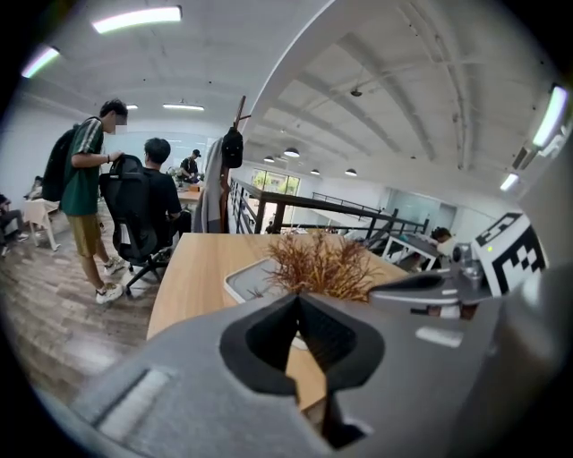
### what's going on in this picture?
a gripper is over a wooden table with a bristly reddish-brown bunch on it, in a bright office-like room where a few people are standing or sitting around.

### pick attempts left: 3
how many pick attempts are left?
3 pick attempts left

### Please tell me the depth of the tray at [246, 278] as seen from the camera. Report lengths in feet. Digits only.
1.3

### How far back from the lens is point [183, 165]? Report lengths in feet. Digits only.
7.8

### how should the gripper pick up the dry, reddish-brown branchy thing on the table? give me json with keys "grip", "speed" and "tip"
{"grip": "gentle", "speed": "slow", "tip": "close softly around a thick part, since the thin branches look like they could snap"}

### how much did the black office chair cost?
i can't tell the chair's price from a photo.

